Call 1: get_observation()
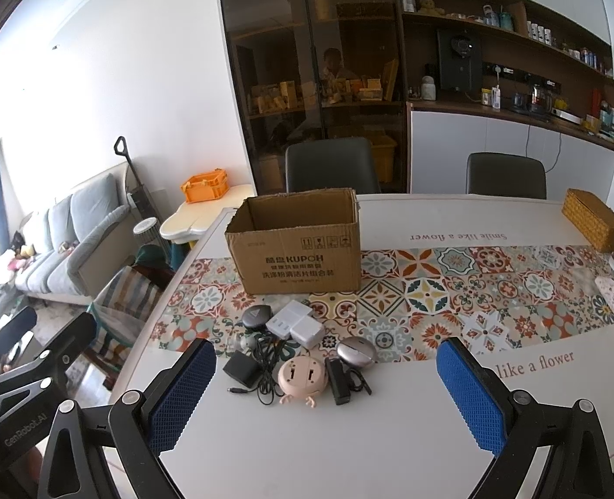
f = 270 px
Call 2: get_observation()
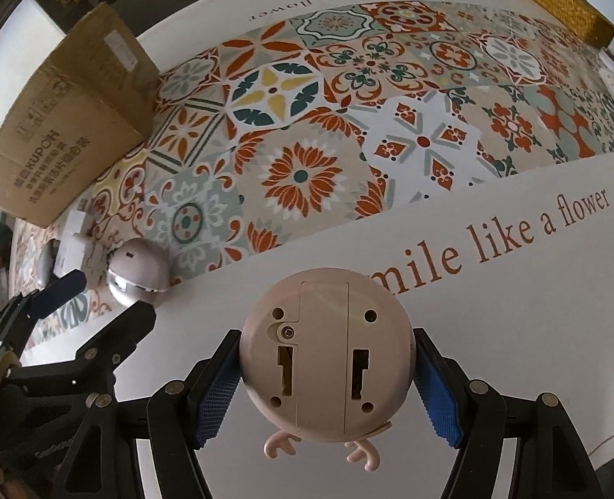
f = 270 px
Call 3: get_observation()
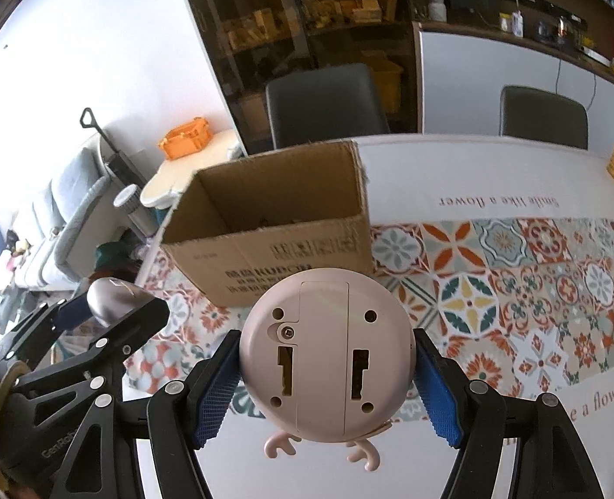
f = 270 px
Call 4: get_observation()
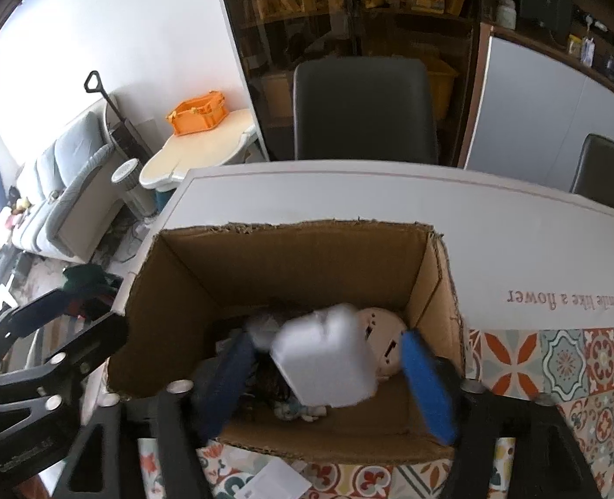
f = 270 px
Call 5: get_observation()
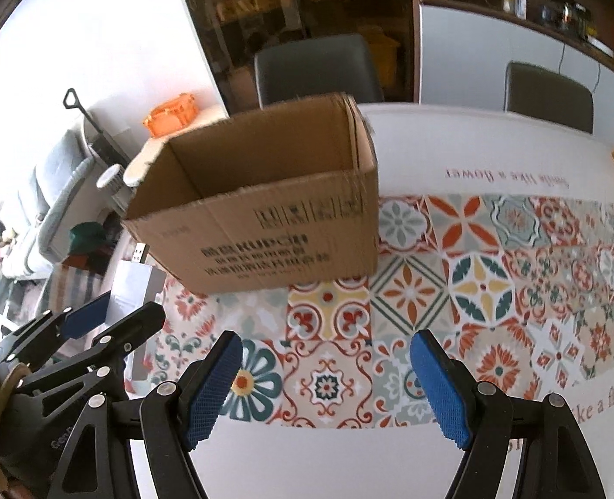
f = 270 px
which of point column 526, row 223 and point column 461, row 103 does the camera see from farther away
point column 461, row 103
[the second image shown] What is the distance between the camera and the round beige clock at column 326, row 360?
86 mm
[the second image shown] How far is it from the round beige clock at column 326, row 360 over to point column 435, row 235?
108 mm
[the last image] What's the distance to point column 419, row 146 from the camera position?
416 mm
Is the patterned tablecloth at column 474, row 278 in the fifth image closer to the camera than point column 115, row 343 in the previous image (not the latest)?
no
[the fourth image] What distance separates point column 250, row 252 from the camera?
221 mm
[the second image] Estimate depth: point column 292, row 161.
182 mm
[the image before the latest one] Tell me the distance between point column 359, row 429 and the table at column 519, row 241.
342 mm
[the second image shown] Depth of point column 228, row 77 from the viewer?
226 mm
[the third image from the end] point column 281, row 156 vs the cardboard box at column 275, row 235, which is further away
point column 281, row 156
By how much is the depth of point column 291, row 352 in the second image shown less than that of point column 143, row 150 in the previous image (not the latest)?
1352 mm
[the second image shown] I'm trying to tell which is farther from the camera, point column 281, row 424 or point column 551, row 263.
point column 551, row 263
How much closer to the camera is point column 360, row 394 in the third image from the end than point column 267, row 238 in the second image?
88 mm
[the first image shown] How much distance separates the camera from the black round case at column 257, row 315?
458 mm
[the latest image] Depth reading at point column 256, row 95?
1126 mm
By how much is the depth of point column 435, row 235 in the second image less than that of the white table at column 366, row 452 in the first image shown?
114 mm
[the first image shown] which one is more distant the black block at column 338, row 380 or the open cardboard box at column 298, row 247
the open cardboard box
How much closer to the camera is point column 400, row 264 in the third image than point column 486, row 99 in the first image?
751 mm
